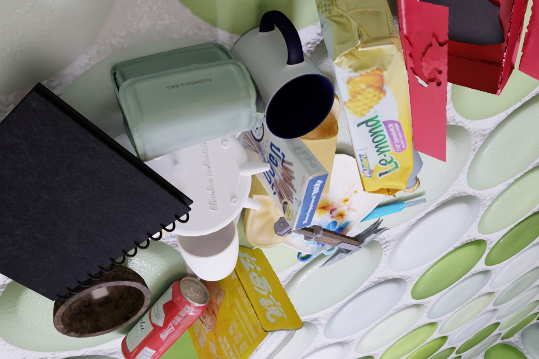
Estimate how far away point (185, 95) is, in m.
0.41
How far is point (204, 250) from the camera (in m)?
0.61
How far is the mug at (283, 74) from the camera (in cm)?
47.0
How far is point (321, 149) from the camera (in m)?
0.58
